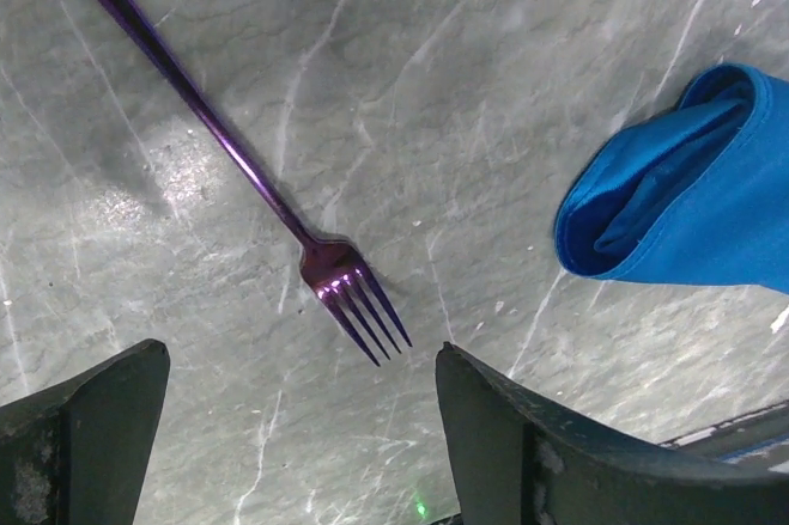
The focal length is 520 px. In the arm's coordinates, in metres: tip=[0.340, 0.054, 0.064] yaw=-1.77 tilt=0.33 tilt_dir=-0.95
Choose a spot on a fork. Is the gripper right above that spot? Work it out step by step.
Fork: at (338, 275)
Going straight down, the gripper lands at: (271, 249)
Offset right in the picture ≈ 0.025 m
Offset up in the picture ≈ -0.014 m
Picture right, in the arm's axes = (cos(yaw), sin(yaw)) = (cos(-1.77), sin(-1.77)) = (-0.198, -0.980)
Picture up, in the arm's axes = (-sin(yaw), cos(yaw)) = (0.980, -0.198)
Move = offset right * picture right + offset up * picture up = 0.025 * (-0.198, -0.980) + (-0.014) * (0.980, -0.198) = (-0.019, -0.022) m
New position = tip + move = (0.340, 0.054) + (-0.019, -0.022) = (0.321, 0.032) m
Length of the move = sqrt((-0.019)^2 + (-0.022)^2) = 0.029 m
Lined up (within 0.02 m)? 0.029 >= 0.02, so no
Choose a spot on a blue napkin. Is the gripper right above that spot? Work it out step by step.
Blue napkin: at (697, 202)
Going straight down, the gripper lands at: (271, 249)
Offset right in the picture ≈ 0.155 m
Offset up in the picture ≈ 0.017 m
Picture right, in the arm's axes = (cos(yaw), sin(yaw)) = (cos(-1.77), sin(-1.77)) = (-0.198, -0.980)
Picture up, in the arm's axes = (-sin(yaw), cos(yaw)) = (0.980, -0.198)
Move = offset right * picture right + offset up * picture up = 0.155 * (-0.198, -0.980) + 0.017 * (0.980, -0.198) = (-0.014, -0.155) m
New position = tip + move = (0.340, 0.054) + (-0.014, -0.155) = (0.326, -0.101) m
Length of the move = sqrt((-0.014)^2 + (-0.155)^2) = 0.156 m
Lined up (within 0.02 m)? 0.156 >= 0.02, so no
